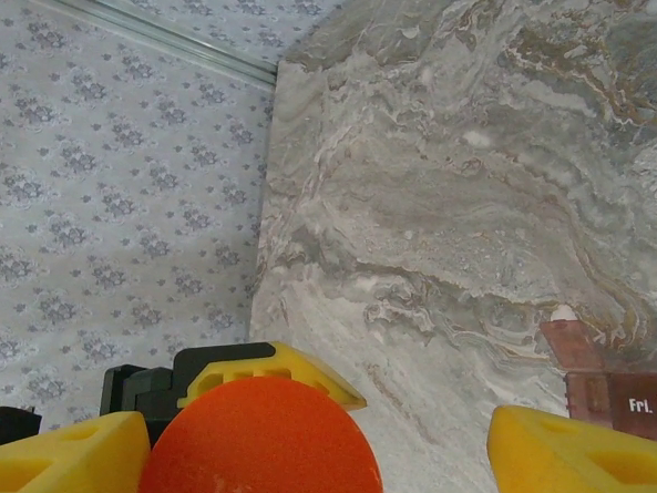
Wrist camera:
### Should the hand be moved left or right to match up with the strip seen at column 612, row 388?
right

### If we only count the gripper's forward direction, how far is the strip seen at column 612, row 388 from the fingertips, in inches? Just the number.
5

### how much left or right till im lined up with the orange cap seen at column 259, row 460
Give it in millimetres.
left by 12

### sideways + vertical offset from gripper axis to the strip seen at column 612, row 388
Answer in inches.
right by 7, down by 4

